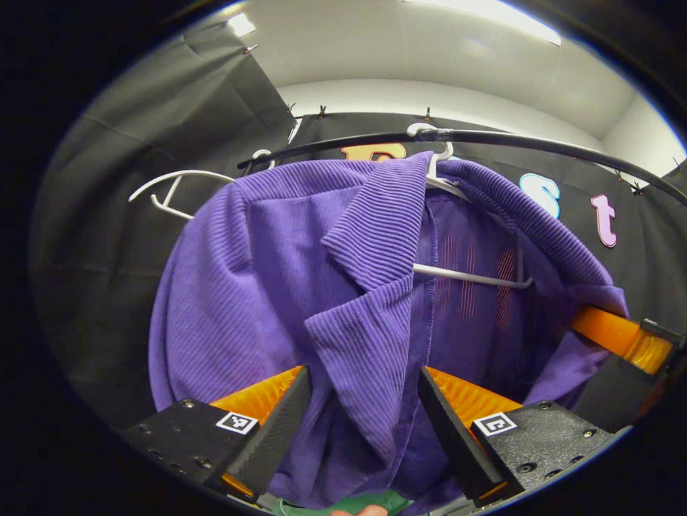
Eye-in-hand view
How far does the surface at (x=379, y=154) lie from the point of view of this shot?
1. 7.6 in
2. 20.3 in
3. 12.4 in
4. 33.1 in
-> 4
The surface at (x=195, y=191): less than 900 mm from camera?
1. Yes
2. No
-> 1
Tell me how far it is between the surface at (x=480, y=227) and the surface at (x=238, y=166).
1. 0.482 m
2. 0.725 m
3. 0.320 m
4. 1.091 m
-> 1
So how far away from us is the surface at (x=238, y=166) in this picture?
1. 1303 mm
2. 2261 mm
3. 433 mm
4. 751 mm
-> 3
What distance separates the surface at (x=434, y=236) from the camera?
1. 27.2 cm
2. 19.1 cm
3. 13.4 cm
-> 2
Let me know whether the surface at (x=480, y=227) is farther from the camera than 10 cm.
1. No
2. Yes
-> 2
